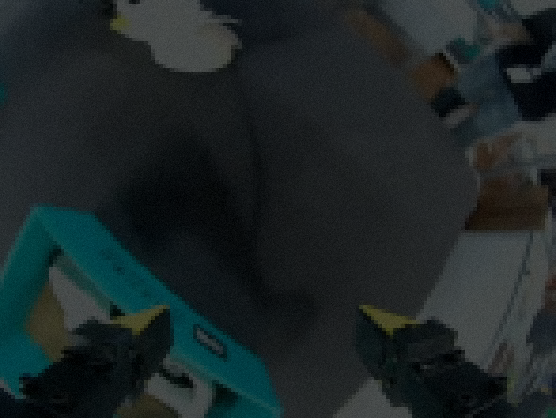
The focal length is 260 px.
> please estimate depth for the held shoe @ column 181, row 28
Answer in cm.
Around 29.3 centimeters.
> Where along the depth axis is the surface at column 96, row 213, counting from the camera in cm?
It's roughly 32.2 centimeters from the lens.
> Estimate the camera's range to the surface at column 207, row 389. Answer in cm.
I'd estimate 25.0 centimeters.
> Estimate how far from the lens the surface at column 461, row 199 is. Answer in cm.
I'd estimate 50.8 centimeters.
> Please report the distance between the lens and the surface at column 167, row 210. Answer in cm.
It's about 35.2 centimeters away.
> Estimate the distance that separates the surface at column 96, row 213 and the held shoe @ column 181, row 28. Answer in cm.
I get 31.4 centimeters.
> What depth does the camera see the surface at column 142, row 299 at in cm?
Its depth is about 24.9 centimeters.
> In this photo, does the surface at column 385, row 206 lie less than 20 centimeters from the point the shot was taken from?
No.
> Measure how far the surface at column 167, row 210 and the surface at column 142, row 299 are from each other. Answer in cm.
It comes to 14.5 centimeters.
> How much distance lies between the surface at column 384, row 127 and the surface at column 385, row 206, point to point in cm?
Estimated: 15.9 centimeters.
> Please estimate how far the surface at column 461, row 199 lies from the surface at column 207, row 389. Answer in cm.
I'd say 64.5 centimeters.
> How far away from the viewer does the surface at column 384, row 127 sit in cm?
45.8 centimeters or so.
